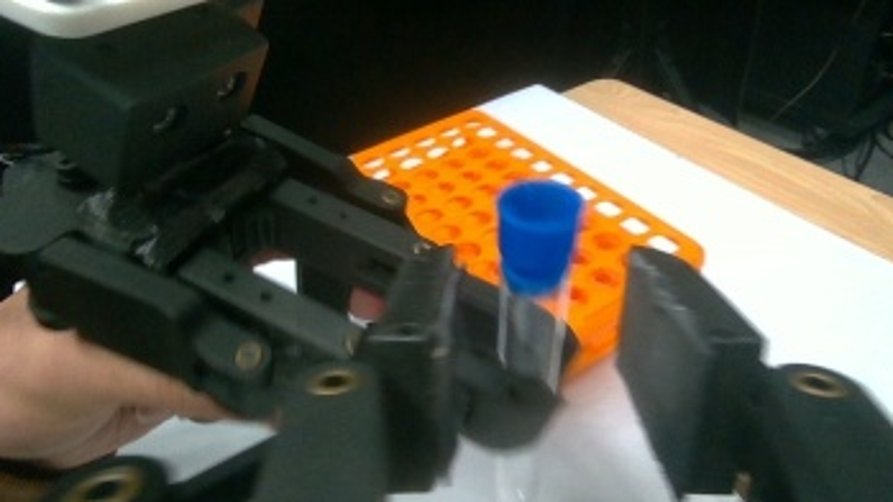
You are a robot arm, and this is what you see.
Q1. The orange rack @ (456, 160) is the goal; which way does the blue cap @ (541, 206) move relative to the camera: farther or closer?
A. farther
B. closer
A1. A

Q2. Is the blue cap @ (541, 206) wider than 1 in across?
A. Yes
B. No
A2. B

